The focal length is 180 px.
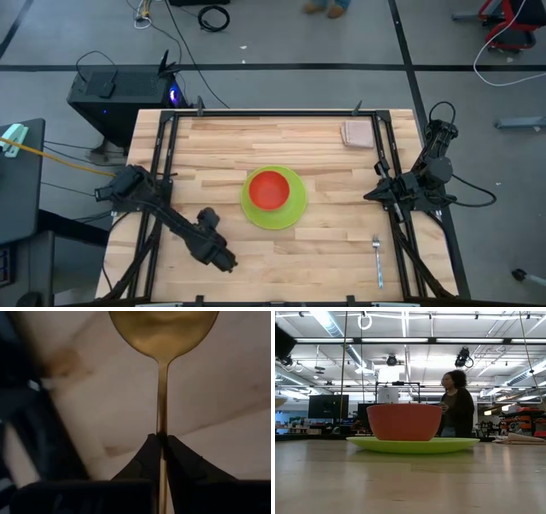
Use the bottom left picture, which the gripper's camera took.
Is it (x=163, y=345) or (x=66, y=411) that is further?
(x=66, y=411)

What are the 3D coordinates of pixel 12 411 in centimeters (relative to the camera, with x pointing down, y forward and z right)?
(-0.1, 26.5, -17.2)

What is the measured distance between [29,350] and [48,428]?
10.9 centimetres

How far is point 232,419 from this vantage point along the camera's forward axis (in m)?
0.151

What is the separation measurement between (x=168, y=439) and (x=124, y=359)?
116 millimetres

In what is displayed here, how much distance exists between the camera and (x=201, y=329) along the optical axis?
0.091 meters

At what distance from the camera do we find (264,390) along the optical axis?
0.134 metres

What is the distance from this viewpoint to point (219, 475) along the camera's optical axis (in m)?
0.061

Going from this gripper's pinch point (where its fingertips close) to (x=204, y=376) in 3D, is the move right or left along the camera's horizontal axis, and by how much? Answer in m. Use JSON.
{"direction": "right", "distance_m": 0.043}

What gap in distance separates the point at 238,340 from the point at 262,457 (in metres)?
0.098

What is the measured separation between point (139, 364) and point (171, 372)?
0.034 meters

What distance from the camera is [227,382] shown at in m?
0.146

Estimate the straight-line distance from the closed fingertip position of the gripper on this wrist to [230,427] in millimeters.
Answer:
80

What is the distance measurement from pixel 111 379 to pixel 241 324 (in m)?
0.129

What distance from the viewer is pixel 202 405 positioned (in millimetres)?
160

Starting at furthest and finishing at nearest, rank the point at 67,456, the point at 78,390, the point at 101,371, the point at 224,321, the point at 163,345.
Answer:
the point at 67,456 > the point at 78,390 > the point at 101,371 > the point at 224,321 > the point at 163,345

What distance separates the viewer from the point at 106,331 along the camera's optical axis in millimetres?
188

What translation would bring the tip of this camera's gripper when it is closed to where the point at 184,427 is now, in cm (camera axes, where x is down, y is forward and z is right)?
(-0.5, 6.5, 3.1)

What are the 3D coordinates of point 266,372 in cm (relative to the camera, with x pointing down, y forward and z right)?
(-3.0, 13.1, 9.8)

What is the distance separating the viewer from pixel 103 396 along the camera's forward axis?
0.211 m

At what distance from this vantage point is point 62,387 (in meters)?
0.240

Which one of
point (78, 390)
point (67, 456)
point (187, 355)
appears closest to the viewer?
point (187, 355)

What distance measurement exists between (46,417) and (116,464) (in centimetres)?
11.3

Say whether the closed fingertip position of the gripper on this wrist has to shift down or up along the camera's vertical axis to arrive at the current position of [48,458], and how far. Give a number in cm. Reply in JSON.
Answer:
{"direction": "down", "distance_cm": 4.6}

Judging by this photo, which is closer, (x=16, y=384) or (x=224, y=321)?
(x=224, y=321)

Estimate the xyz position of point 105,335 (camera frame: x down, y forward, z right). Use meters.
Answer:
(-0.079, 0.190, -0.031)

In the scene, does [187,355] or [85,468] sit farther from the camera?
[85,468]
